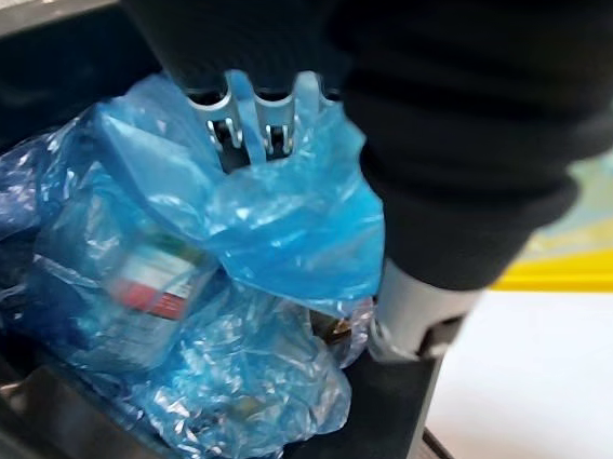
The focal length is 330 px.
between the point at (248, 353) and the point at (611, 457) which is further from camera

point at (611, 457)

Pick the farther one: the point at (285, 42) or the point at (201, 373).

point at (201, 373)

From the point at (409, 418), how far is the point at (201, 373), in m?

0.163

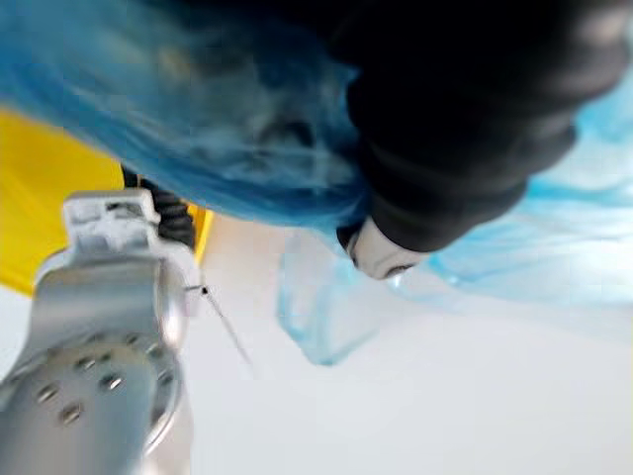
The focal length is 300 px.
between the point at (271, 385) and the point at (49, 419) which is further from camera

point at (271, 385)

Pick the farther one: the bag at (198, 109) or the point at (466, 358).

point at (466, 358)

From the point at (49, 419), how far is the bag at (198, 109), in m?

0.100

